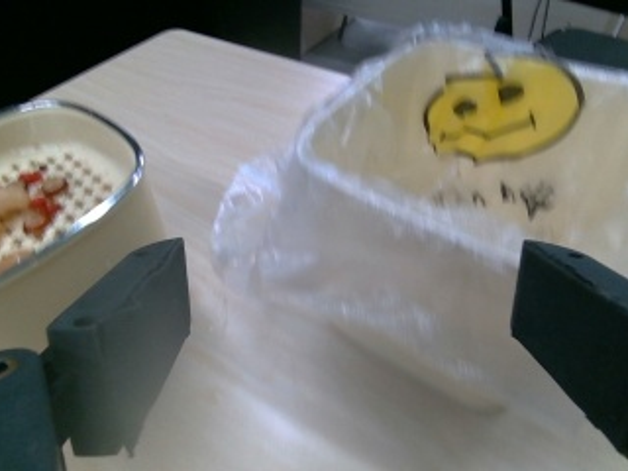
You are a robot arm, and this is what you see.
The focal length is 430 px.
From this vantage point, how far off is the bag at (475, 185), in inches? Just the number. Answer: 12.3
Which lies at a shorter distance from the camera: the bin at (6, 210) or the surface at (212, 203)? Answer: bin at (6, 210)
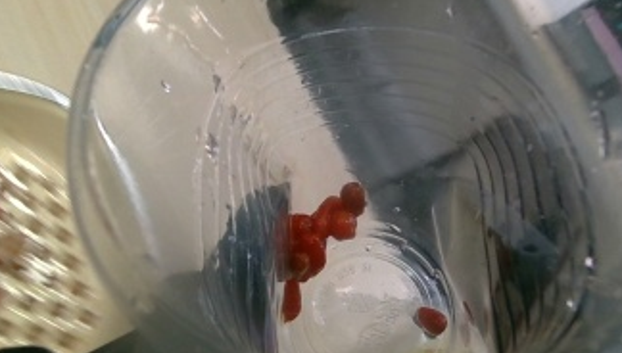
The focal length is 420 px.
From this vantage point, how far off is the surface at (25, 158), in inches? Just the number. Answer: 7.5
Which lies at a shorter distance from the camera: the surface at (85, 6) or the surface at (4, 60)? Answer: surface at (4, 60)
